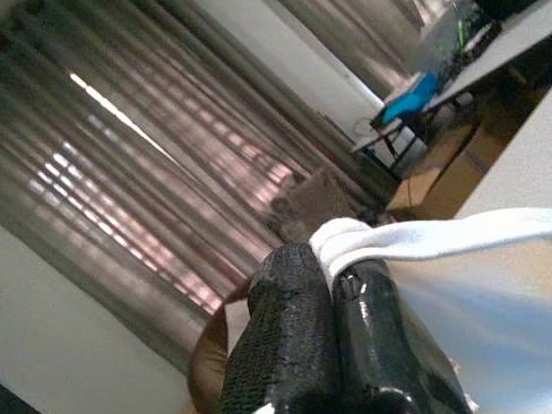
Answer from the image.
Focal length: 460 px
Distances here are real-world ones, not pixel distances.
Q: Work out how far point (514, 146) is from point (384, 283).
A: Approximately 0.84 m.
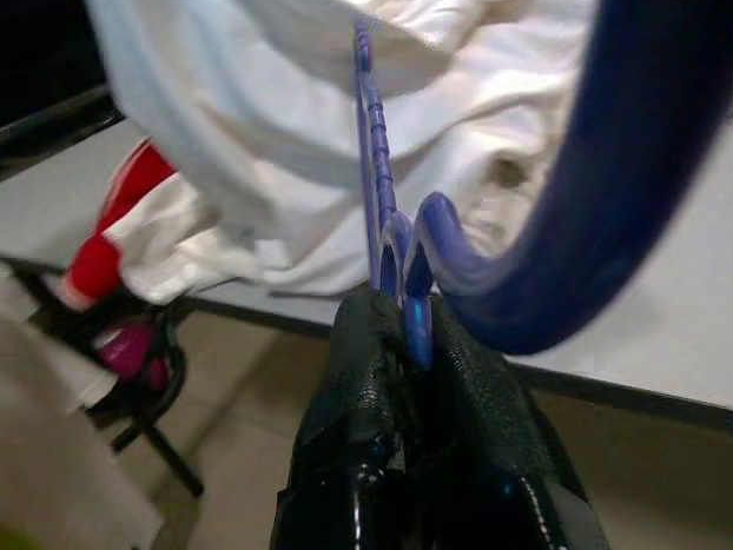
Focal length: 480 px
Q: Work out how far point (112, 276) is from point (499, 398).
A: Approximately 0.35 m.
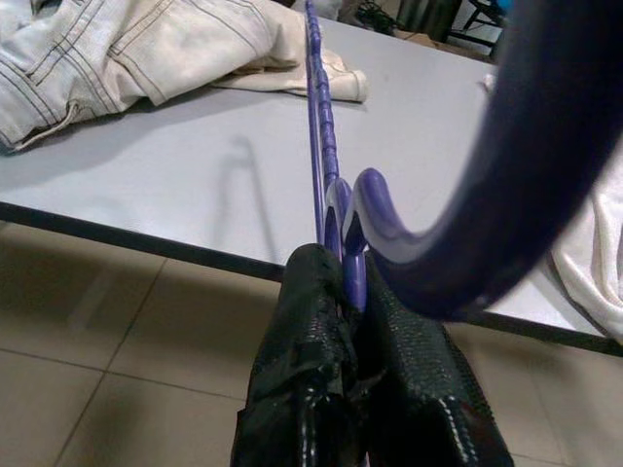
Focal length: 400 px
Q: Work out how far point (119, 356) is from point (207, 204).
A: Approximately 0.75 m.
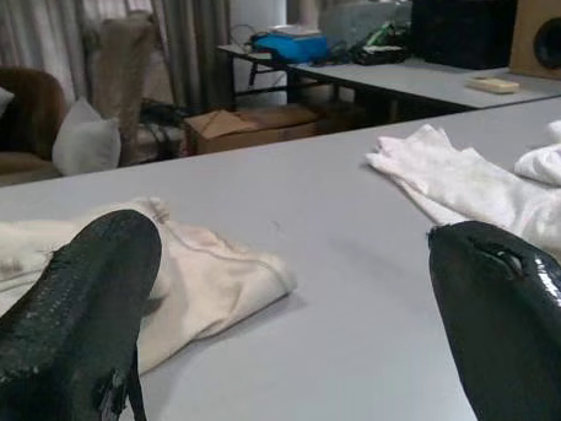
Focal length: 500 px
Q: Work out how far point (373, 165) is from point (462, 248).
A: Approximately 0.56 m.
